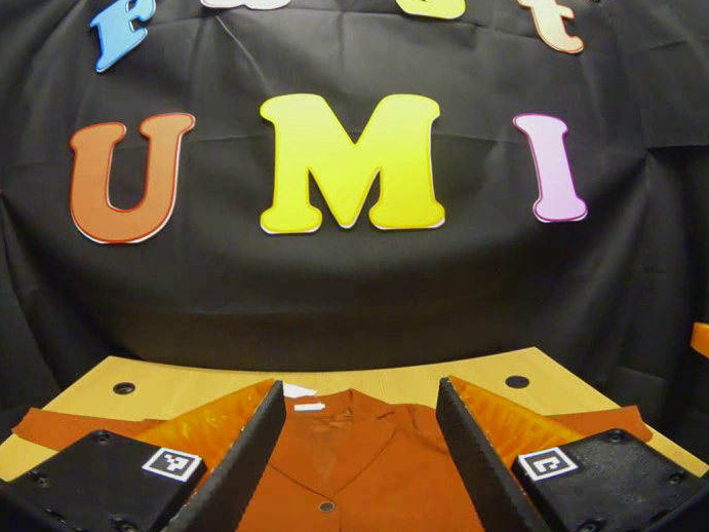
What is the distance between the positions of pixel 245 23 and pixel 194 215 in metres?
0.508

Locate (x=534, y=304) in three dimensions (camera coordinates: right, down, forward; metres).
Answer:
(0.441, 0.114, 0.719)

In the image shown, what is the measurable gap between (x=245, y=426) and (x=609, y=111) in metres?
1.116

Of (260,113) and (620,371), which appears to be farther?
(620,371)

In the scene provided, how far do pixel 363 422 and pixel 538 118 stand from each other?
2.724 ft

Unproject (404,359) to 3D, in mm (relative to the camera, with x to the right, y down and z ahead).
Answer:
(113, 245, 718)

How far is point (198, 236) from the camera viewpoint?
1.953ft

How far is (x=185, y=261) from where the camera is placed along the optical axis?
0.602 metres

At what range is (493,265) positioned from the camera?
676mm

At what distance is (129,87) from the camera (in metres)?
0.509

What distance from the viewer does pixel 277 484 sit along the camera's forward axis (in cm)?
30.7

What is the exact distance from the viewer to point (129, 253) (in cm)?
58.1

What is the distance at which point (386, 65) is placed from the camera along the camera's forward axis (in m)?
0.570

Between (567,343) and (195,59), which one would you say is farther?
(567,343)

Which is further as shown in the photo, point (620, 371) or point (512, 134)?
point (620, 371)

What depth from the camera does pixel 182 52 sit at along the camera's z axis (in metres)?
0.507

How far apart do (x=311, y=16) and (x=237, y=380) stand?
0.951 meters
